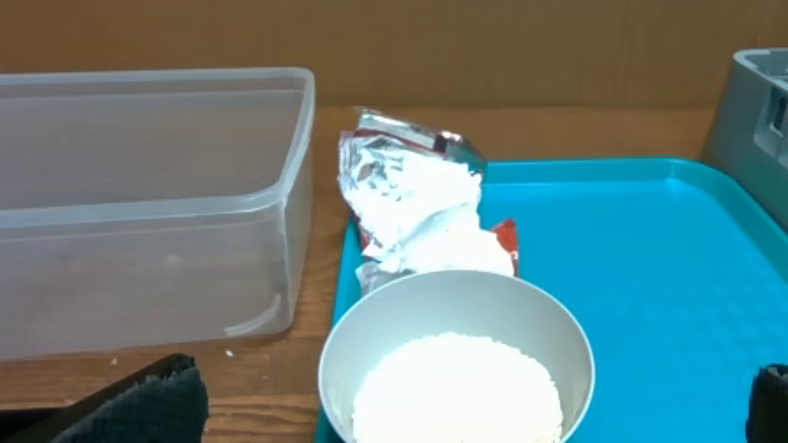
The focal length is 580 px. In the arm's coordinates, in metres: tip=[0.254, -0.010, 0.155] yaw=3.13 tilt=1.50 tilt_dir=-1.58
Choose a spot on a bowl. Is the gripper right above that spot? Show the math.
Bowl: at (467, 302)
Going straight down, the gripper lands: below the image
Offset right in the image ≈ -0.001 m
Offset up in the image ≈ 0.165 m
Image right, in the arm's axes = (cos(yaw), sin(yaw)) = (cos(3.13), sin(3.13)) = (-1.000, 0.012)
Image up, in the arm's axes = (-sin(yaw), cos(yaw)) = (-0.012, -1.000)
Move = offset right · image right + offset up · image up = -0.001 · (-1.000, 0.012) + 0.165 · (-0.012, -1.000) = (-0.001, -0.165) m
Goal = tip + move = (0.254, -0.010) + (-0.001, -0.165) = (0.253, -0.175) m
Distance to move = √((-0.001)² + (-0.165)²) = 0.165 m
Lined up (within 0.02 m)? 0.165 ≥ 0.02, so no
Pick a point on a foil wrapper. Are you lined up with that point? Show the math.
Foil wrapper: at (412, 166)
Going straight down, the gripper lands: below the image
Offset right in the image ≈ -0.041 m
Offset up in the image ≈ 0.278 m
Image right, in the arm's axes = (cos(yaw), sin(yaw)) = (cos(3.13), sin(3.13)) = (-1.000, 0.012)
Image up, in the arm's axes = (-sin(yaw), cos(yaw)) = (-0.012, -1.000)
Move = offset right · image right + offset up · image up = -0.041 · (-1.000, 0.012) + 0.278 · (-0.012, -1.000) = (0.038, -0.278) m
Goal = tip + move = (0.254, -0.010) + (0.038, -0.278) = (0.292, -0.288) m
Distance to move = √(0.038² + (-0.278)²) = 0.281 m
Lined up (within 0.02 m)? 0.281 ≥ 0.02, so no
